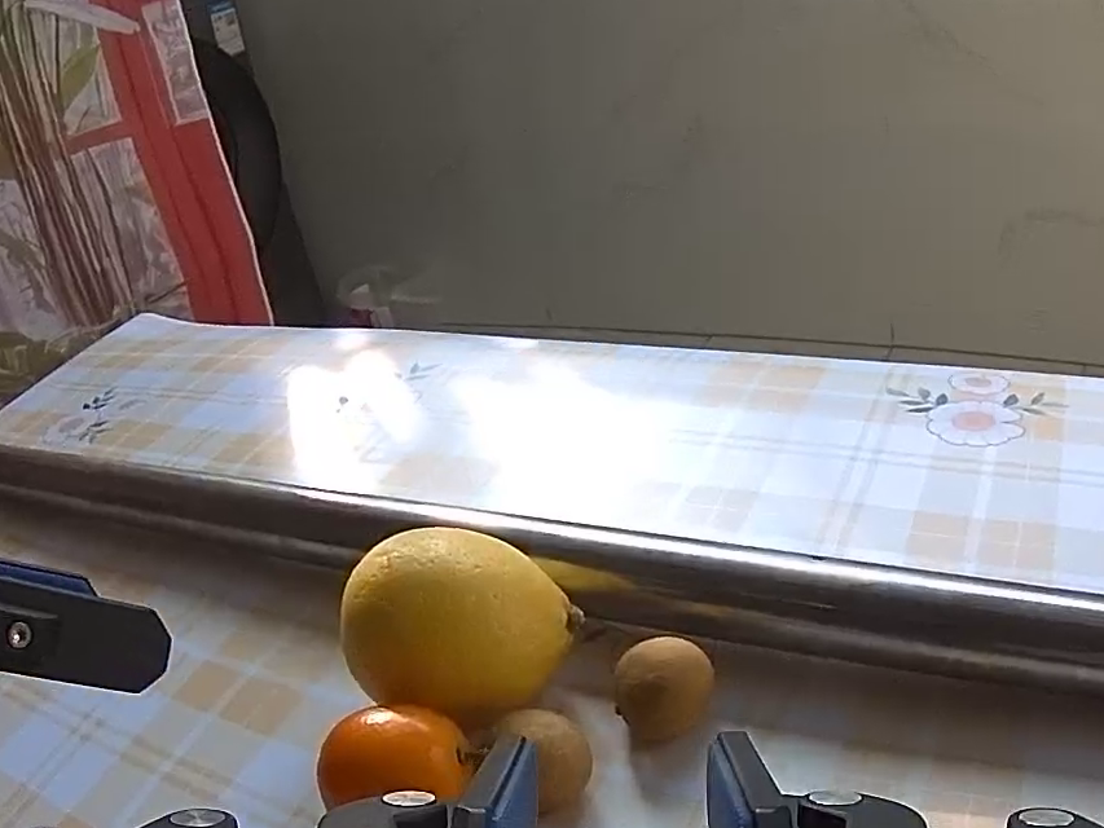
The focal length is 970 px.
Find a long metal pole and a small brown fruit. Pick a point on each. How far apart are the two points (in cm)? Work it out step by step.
Long metal pole: pixel (831, 608), depth: about 25.6 cm
Small brown fruit: pixel (659, 678), depth: about 24.8 cm
Gap across the image: about 5.0 cm
Depth gap = 25.6 - 24.8 = 0.8 cm
Total distance = sqrt(gap across the image^2 + depth gap^2) = sqrt(5.0^2 + 0.8^2) = 5.1 cm
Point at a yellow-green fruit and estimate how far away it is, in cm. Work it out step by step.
Pixel: (451, 620)
Edge pixels: (344, 592), (563, 657)
Span in the image = sqrt((563 - 344)^2 + (657 - 592)^2) = 228 px
Actual span: about 6.1 cm
Depth = focal length * actual span / span in the image = 970 * 6.1 / 228 = 26.0 cm
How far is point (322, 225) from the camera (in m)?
1.720
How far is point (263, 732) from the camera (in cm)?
28.3
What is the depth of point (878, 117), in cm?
122.2
